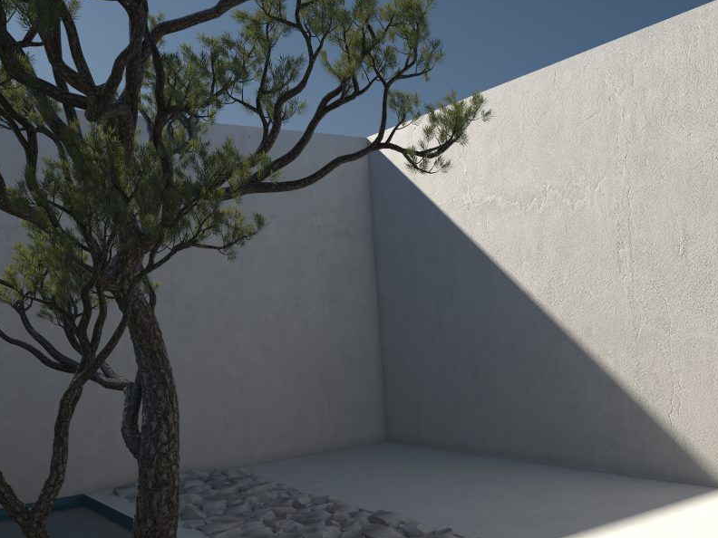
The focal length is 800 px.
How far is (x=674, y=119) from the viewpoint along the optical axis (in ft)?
15.7

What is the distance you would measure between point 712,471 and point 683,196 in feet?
5.32

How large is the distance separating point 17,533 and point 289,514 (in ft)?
5.67

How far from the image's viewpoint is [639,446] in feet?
16.2

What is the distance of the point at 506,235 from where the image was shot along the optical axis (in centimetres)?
593

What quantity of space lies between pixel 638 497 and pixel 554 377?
1.29 m

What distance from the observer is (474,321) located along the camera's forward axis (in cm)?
622

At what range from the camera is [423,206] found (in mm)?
6725

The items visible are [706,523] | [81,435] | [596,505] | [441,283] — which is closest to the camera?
[706,523]

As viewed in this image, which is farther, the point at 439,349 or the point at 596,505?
the point at 439,349

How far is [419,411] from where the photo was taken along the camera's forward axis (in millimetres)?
6809

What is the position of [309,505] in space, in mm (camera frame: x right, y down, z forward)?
(-303, 1438, 4771)

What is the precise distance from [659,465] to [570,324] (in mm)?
1114

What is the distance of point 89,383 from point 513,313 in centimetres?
313

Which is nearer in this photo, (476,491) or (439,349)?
(476,491)

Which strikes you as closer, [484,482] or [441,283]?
[484,482]

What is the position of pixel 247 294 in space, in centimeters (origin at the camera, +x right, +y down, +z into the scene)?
(-91, 21, 658)

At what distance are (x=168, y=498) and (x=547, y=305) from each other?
11.1ft

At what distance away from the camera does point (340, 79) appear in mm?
2683

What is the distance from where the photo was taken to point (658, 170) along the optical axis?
4.86m

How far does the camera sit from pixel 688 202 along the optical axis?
4691 millimetres

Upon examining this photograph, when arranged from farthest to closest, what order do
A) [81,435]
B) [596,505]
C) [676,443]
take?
[81,435] > [676,443] > [596,505]

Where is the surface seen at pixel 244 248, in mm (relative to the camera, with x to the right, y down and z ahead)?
(-929, -160, 6609)
